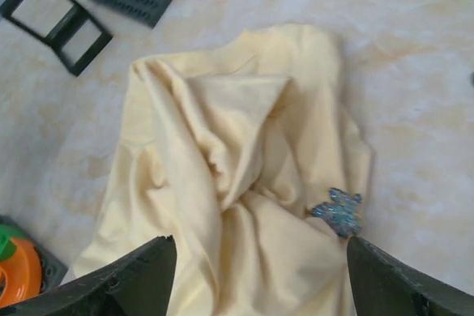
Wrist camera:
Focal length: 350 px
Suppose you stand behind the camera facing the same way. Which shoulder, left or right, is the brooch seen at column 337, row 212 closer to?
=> right
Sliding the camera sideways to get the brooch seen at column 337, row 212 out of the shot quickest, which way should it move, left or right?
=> left
